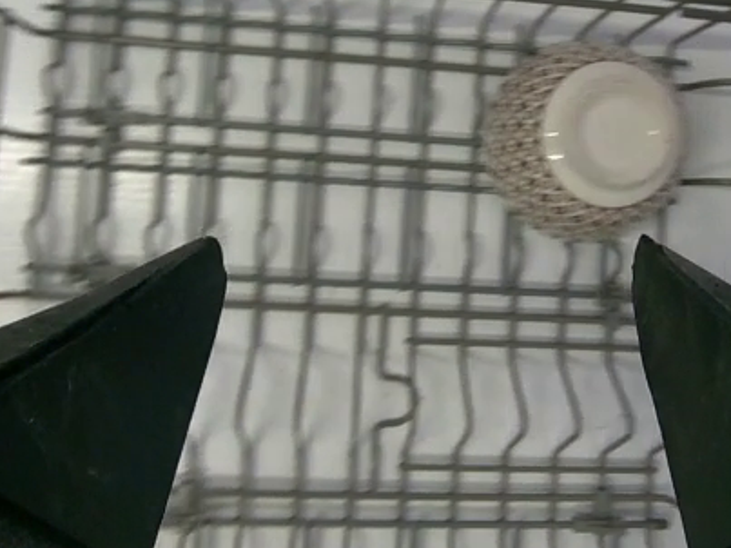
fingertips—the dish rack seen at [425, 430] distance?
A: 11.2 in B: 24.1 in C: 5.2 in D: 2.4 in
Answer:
A
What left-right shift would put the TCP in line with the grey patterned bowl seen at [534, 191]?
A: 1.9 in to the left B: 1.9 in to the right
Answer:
B
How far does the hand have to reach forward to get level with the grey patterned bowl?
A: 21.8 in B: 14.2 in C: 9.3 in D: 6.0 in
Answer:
D
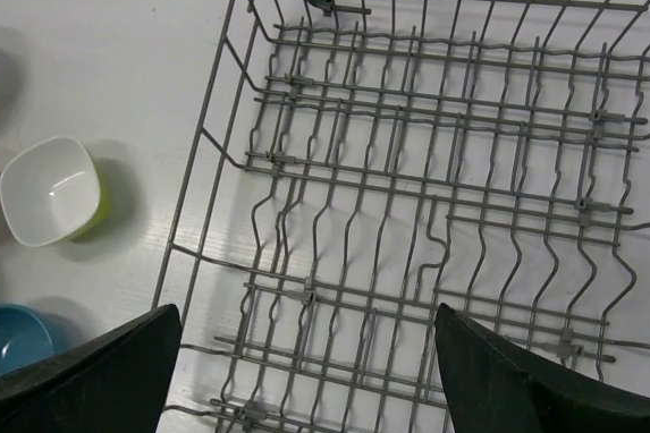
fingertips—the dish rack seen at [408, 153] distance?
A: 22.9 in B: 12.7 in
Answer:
B
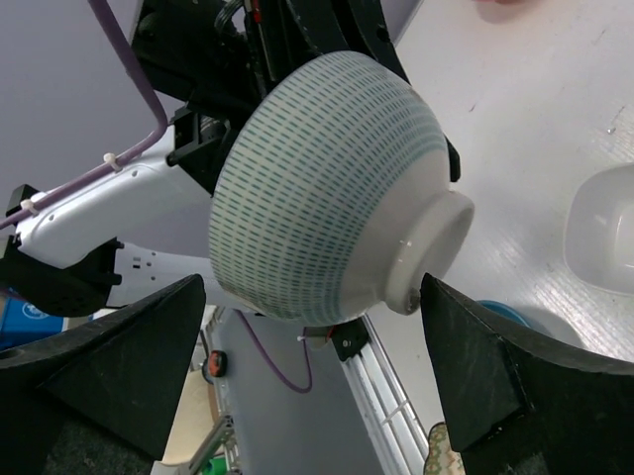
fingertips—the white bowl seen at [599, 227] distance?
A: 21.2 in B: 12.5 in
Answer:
B
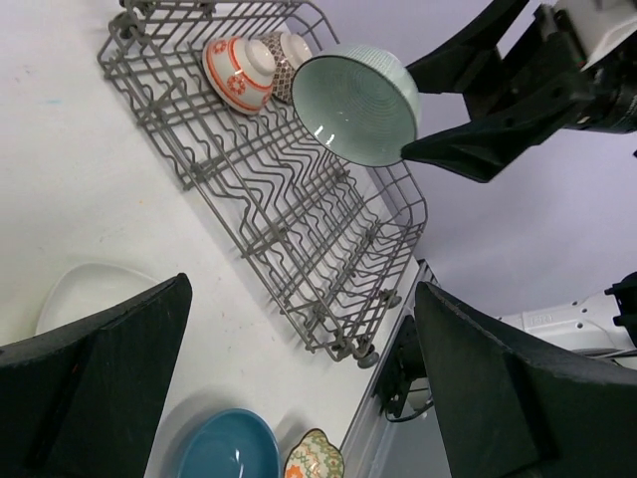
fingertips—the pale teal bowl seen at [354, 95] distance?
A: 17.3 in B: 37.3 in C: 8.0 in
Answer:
C
